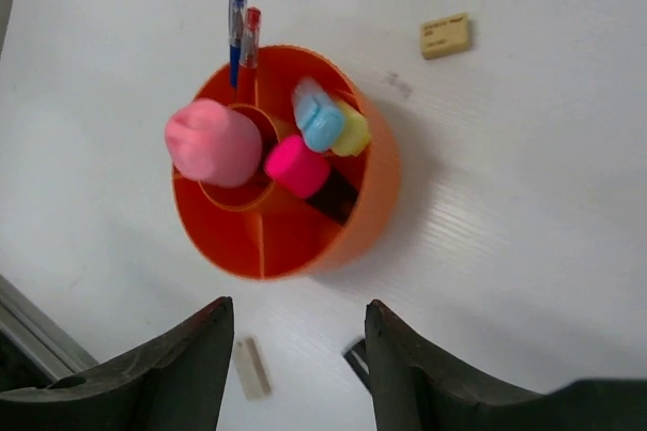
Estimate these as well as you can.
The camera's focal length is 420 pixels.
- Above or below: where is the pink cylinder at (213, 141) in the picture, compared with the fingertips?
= above
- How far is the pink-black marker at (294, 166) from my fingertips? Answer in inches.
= 3.6
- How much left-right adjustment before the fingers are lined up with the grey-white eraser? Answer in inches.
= 2.1 to the left
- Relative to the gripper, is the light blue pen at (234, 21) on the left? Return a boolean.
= true
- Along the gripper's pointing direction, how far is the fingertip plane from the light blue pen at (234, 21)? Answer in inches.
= 7.0
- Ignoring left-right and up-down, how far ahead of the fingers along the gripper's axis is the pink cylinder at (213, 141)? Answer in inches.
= 3.6
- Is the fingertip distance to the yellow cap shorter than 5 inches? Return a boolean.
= true
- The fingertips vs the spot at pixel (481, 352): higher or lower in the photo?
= higher
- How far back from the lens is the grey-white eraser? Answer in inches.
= 14.7
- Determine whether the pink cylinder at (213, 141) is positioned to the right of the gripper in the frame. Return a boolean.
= false
